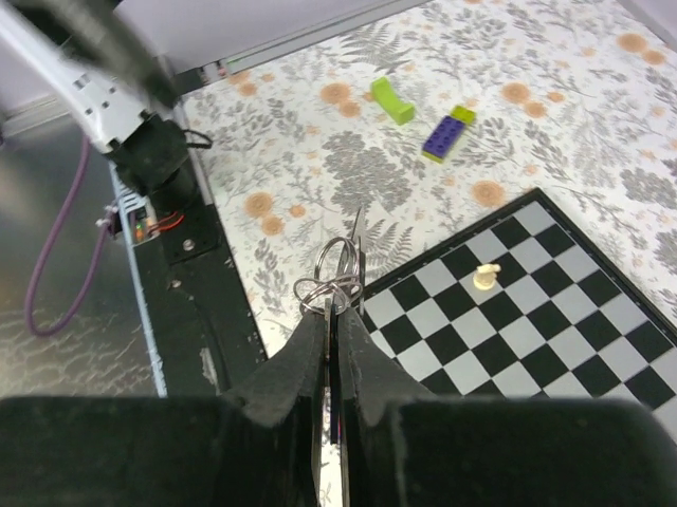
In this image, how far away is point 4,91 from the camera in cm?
71.9

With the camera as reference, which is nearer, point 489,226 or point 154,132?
point 154,132

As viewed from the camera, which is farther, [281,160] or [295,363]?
[281,160]

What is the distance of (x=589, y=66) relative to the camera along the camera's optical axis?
67.3cm

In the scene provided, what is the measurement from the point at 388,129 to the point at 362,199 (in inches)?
4.84

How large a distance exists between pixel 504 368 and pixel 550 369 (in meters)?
0.047

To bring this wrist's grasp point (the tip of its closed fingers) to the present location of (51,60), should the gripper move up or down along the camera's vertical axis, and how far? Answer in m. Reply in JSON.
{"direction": "up", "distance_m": 0.207}

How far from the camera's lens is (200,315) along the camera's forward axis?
0.555m

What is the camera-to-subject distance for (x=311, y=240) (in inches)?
23.20

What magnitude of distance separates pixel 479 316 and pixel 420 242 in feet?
0.397

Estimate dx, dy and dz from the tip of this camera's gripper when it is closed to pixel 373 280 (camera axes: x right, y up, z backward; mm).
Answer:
(44, -12, -397)

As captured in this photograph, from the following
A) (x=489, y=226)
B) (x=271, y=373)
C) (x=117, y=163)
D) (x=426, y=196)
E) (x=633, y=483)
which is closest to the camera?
(x=633, y=483)

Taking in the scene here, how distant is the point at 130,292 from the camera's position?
22.83 inches

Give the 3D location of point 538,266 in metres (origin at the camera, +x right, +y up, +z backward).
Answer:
(0.228, -0.015, -0.521)

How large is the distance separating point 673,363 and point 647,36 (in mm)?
510

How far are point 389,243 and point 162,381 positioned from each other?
1.040 feet

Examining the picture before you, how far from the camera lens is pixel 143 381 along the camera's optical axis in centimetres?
52.6

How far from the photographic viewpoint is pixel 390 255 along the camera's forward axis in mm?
569

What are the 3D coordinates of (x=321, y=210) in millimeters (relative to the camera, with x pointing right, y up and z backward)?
(-23, 57, -608)

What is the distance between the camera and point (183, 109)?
2.358 feet

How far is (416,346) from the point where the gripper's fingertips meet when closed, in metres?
0.365

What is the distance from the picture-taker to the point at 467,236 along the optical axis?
547mm

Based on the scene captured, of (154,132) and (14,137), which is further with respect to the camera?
(14,137)

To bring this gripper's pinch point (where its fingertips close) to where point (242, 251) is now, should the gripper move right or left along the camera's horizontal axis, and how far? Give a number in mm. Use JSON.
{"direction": "left", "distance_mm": 122}

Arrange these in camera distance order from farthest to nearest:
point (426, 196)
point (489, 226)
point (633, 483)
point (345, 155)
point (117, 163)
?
point (345, 155) → point (426, 196) → point (489, 226) → point (117, 163) → point (633, 483)

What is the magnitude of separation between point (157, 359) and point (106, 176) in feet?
0.996

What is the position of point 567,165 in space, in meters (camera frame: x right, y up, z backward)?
(0.300, 0.116, -0.601)
